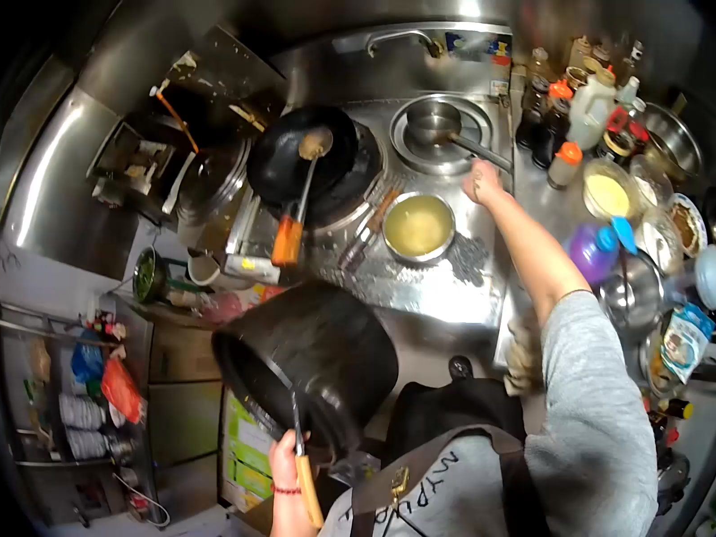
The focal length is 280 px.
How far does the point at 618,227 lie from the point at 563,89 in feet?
1.338

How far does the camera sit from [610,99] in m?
0.345

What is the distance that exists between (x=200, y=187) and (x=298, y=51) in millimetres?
822

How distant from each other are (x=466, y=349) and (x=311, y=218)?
1287 millimetres

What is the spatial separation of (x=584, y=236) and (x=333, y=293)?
403mm

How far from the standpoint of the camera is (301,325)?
0.872 feet

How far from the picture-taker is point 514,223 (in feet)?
1.147

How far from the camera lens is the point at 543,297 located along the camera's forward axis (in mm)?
277

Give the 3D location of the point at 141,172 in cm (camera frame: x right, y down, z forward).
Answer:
(-126.2, -56.8, 115.8)

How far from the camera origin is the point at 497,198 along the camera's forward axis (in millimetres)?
401

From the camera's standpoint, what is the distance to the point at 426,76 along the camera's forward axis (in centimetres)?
88.3

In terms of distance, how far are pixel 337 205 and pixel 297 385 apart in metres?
0.607

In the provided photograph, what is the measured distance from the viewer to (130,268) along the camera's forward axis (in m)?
1.599

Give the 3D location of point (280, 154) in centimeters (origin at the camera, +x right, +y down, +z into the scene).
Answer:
(-26.9, -39.0, 86.3)

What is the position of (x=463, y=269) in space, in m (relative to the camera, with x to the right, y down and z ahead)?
(0.259, 0.000, 0.643)

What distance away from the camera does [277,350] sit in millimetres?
236

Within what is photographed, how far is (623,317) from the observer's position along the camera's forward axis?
0.413 metres
